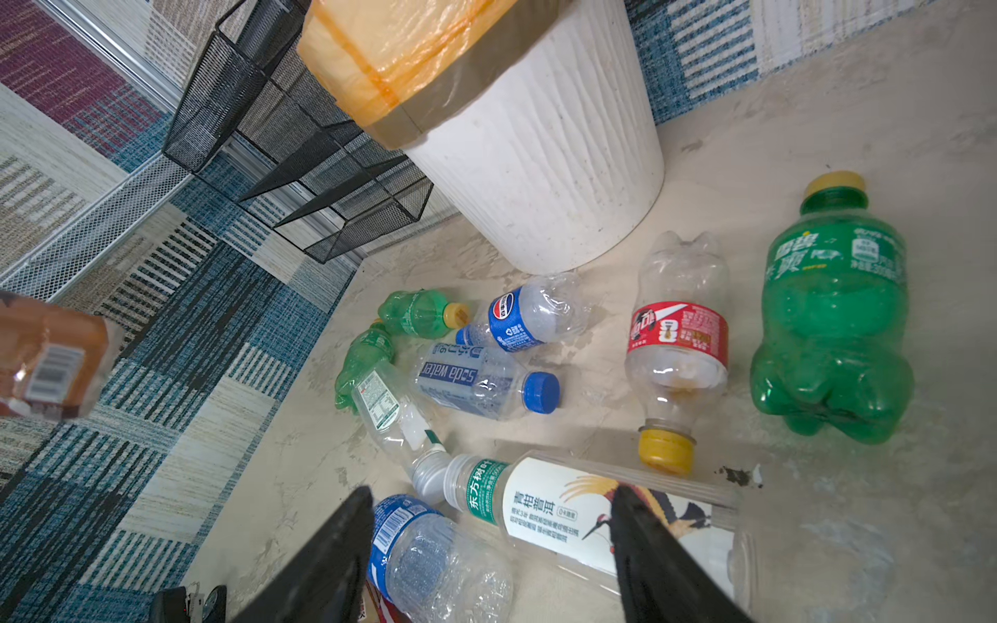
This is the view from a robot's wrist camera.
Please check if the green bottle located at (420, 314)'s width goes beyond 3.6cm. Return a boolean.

true

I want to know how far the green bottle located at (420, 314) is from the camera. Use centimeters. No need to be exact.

approx. 44cm

